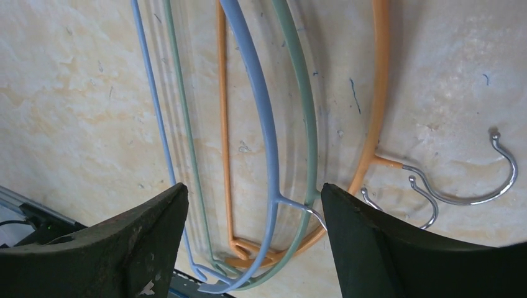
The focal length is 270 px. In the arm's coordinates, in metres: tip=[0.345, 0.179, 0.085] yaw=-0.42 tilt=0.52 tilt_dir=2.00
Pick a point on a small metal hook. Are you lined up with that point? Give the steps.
Small metal hook: at (416, 189)
Going straight down, the gripper lands at: (293, 135)
Error right in the picture: about 0.087 m
Error up in the picture: about -0.014 m
Picture right, in the arm's axes = (cos(yaw), sin(yaw)) = (cos(-0.42), sin(-0.42)) = (0.913, -0.408)
Picture up, in the arm's axes = (-sin(yaw), cos(yaw)) = (0.408, 0.913)
Move = error right * picture right + error up * picture up = 0.087 * (0.913, -0.408) + (-0.014) * (0.408, 0.913) = (0.074, -0.048) m
New position = tip + move = (0.345, 0.179) + (0.074, -0.048) = (0.419, 0.131) m
Length of the move = sqrt(0.074^2 + (-0.048)^2) = 0.088 m
Lined up (within 0.02 m)? 0.088 >= 0.02, so no
